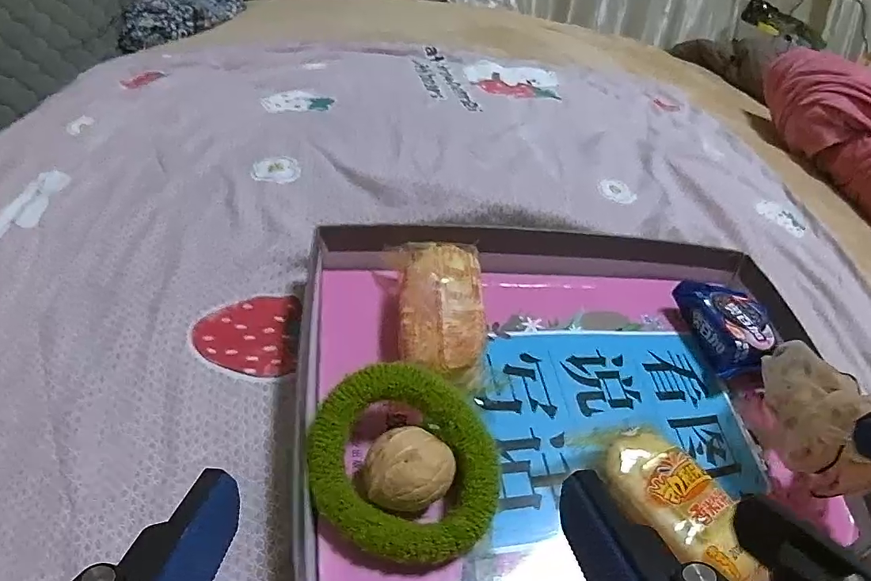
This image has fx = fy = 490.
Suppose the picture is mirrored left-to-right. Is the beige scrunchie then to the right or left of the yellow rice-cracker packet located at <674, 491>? Left.
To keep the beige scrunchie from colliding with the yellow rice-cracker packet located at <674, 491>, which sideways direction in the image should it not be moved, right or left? Left.
